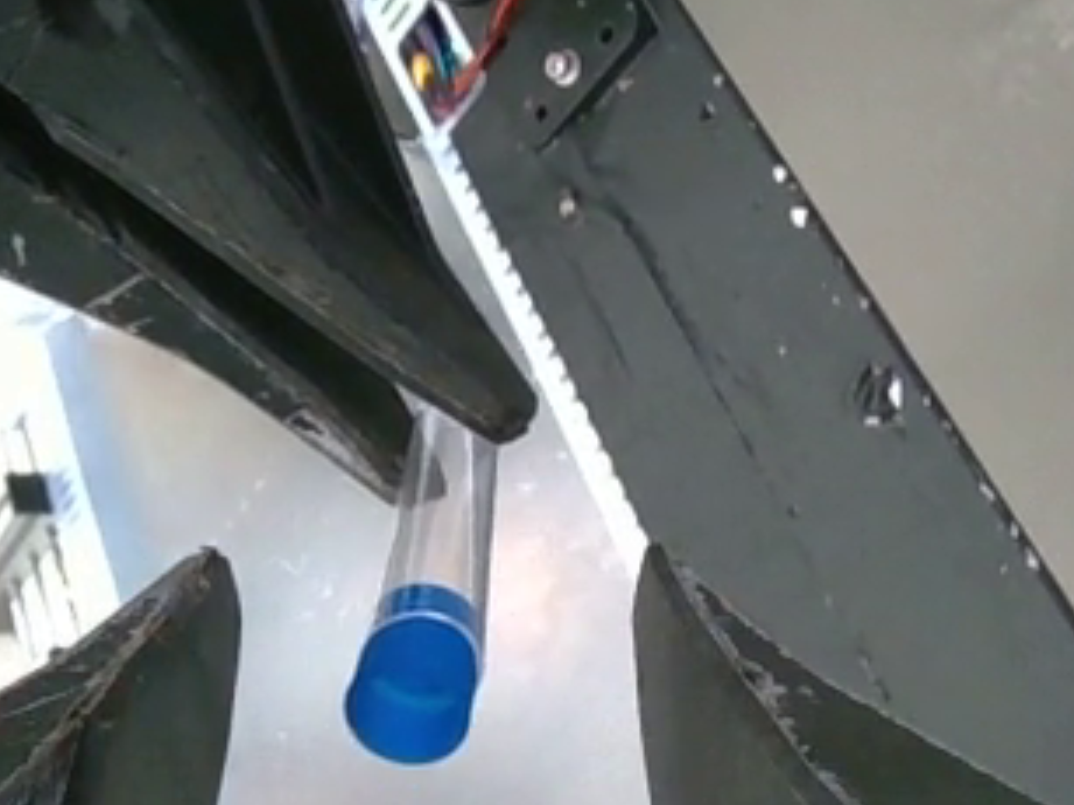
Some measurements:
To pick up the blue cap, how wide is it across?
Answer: 1 cm
